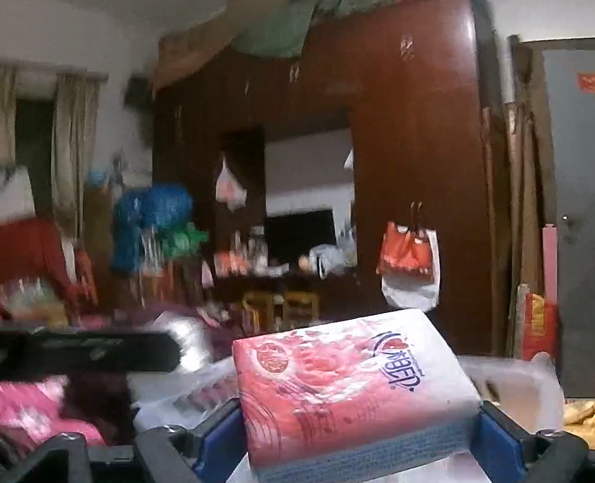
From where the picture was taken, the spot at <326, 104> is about 110 in away.
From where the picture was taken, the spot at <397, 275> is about 97 in away.
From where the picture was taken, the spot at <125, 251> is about 133 in away.
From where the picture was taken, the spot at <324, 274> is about 112 in away.
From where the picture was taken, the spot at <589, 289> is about 85 in away.
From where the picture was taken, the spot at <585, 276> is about 86 in away.
